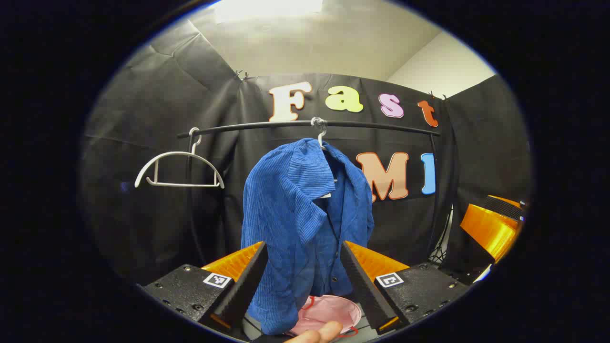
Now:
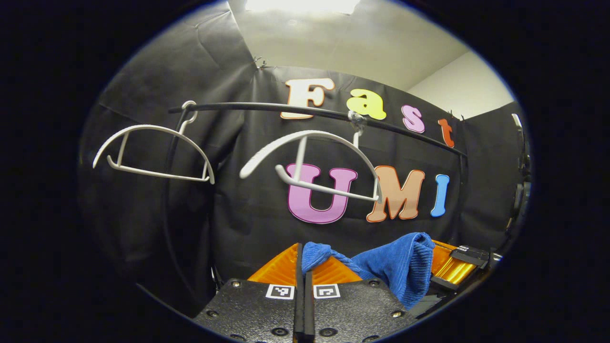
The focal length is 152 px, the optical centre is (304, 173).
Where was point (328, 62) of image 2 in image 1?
[306, 62]
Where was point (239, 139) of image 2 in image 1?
[237, 148]
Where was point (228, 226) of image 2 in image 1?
[240, 223]
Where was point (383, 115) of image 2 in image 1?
[360, 107]
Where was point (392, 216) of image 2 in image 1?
[382, 197]
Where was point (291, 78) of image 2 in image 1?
[273, 86]
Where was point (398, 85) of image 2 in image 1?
[377, 73]
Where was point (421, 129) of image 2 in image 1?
[400, 114]
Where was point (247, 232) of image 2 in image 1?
hidden
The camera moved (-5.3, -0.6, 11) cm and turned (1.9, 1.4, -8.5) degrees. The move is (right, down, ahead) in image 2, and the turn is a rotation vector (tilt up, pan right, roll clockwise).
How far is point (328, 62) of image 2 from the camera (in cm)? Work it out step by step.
Same point in image 1: (306, 62)
Lens distortion: too large to triangulate
Depth by eye ≈ 136.2 cm
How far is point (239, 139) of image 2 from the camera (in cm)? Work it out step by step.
Same point in image 1: (237, 148)
Lens distortion: too large to triangulate
Depth by eye ≈ 64.8 cm
